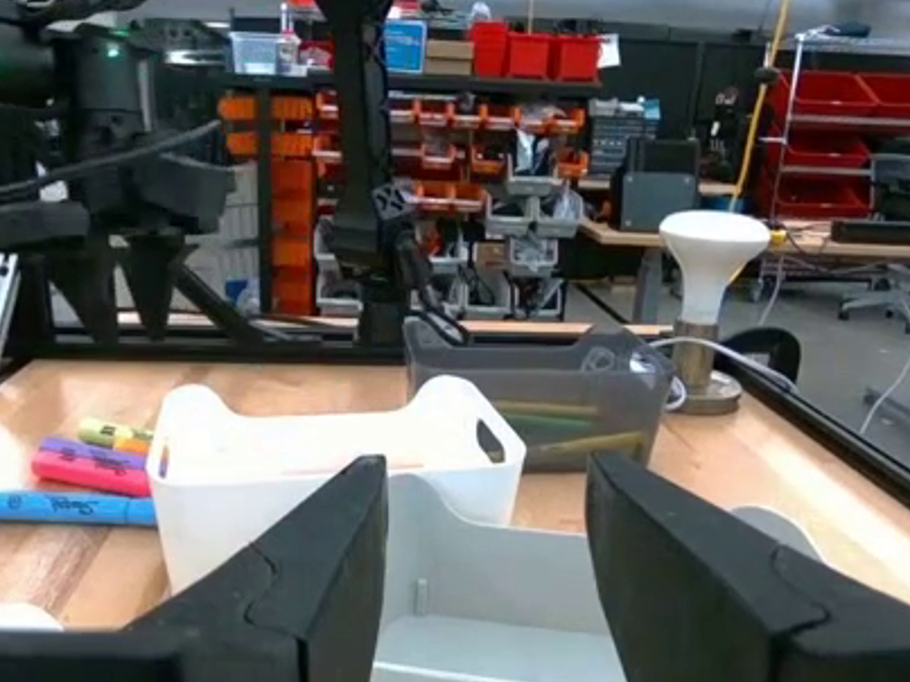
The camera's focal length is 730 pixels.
How far apart are the fingertips and the red marker seen at <93, 473>?
=> 17 in
What's the image-vertical offset of the blue marker seen at <3, 506> from the gripper's line in the wrist camera?
=> 7 in down
What lateral offset do the fingertips have to make up to be aligned with the blue marker seen at <3, 506>?
=> 10 in to the left
How much reach is still needed along the approach axis to get level with the blue marker seen at <3, 506>?
=> 11 in
